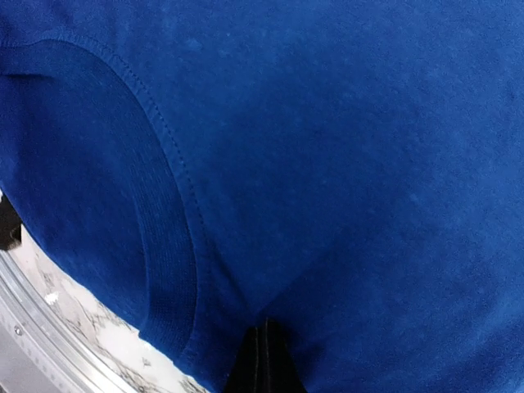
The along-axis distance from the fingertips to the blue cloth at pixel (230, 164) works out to 1.7 centimetres.
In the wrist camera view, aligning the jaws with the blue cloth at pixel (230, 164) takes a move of 0.8 centimetres to the left and 5.9 centimetres up.
